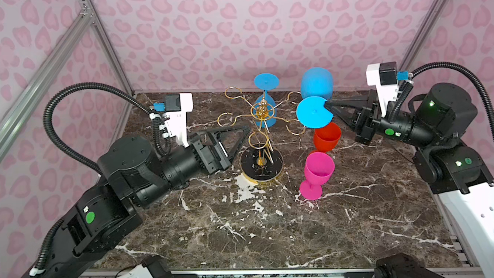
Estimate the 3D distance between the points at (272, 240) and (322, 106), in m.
0.49
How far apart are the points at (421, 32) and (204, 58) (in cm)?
83.0
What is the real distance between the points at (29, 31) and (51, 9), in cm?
11.5
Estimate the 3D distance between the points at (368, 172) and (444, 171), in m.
0.56
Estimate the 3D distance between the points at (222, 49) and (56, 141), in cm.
80.0
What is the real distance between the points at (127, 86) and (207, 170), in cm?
93.7
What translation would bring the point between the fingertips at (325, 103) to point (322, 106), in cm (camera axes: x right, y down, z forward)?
-0.7, 0.6, 0.3
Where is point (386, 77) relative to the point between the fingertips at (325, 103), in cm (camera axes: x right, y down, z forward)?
7.7, -4.0, -9.1
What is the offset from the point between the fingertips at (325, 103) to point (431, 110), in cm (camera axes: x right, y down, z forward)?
13.7, 1.7, -11.7
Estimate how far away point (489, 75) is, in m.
0.79
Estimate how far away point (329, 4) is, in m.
0.97
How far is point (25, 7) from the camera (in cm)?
70.8
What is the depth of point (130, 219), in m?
0.39
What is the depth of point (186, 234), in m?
0.85
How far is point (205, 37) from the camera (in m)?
1.07
